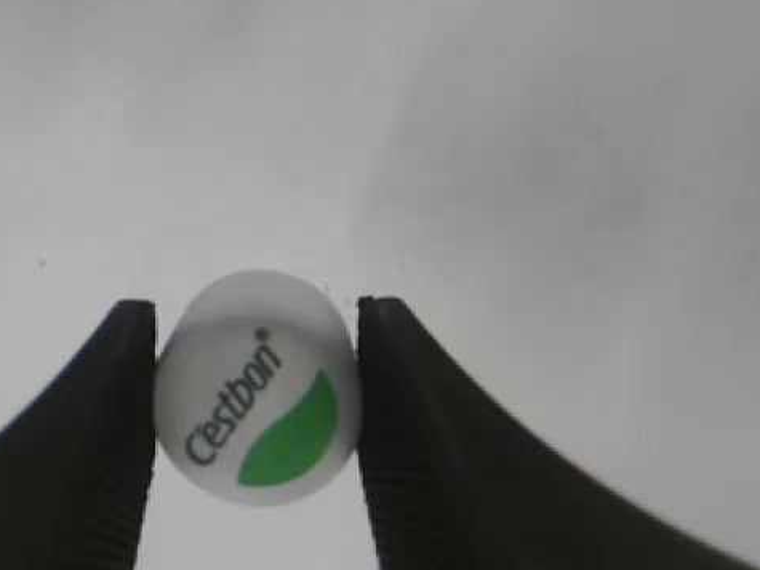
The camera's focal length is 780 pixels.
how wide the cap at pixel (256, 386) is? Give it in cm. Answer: 2.8
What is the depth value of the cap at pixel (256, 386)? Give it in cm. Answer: 10.6
